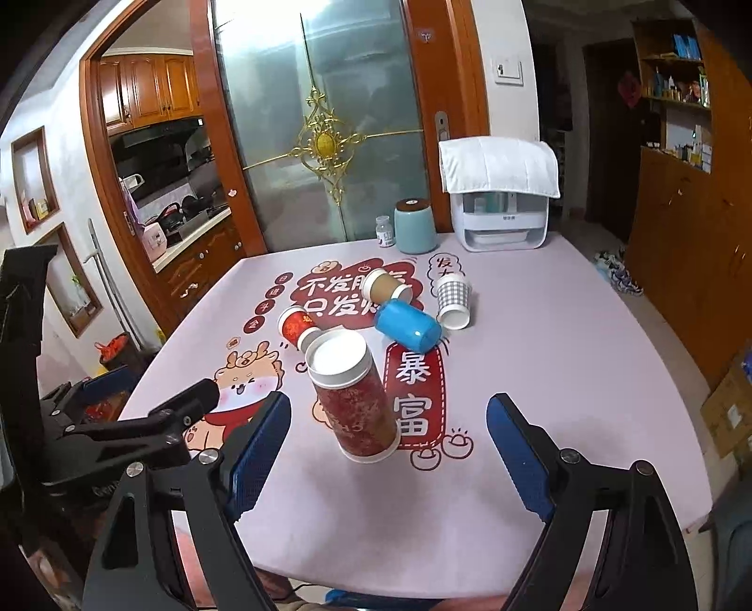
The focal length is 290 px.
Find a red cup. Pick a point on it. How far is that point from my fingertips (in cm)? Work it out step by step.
Where the fingertips would meet: at (391, 402), depth ~ 12.9 cm
Red cup: at (340, 364), depth ~ 26.6 cm
Ahead = object depth - fingertip depth = 26.6 - 12.9 = 13.7 cm
Right of the fingertips ~ -4.6 cm
Down from the fingertips ~ 0.2 cm
Total distance = sqrt(ahead**2 + right**2 + down**2) = sqrt(13.7**2 + (-4.6)**2 + 0.2**2) = 14.5 cm
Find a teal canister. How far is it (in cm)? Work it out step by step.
Location: (413, 217)
Edges: (394, 228), (434, 224)
Apparent size = sqrt((434 - 394)**2 + (228 - 224)**2) = 40 px
Physical size ~ 10.7 cm
Distance from the camera = focal length * physical size / apparent size = 290 * 10.7 / 40 = 77.6 cm
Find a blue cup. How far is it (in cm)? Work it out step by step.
Location: (411, 327)
Edges: (377, 309), (437, 343)
Apparent size = sqrt((437 - 377)**2 + (343 - 309)**2) = 69 px
Physical size ~ 11.9 cm
Distance from the camera = focal length * physical size / apparent size = 290 * 11.9 / 69 = 50.0 cm
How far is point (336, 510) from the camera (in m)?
0.302
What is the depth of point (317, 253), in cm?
89.7
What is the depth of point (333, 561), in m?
0.248
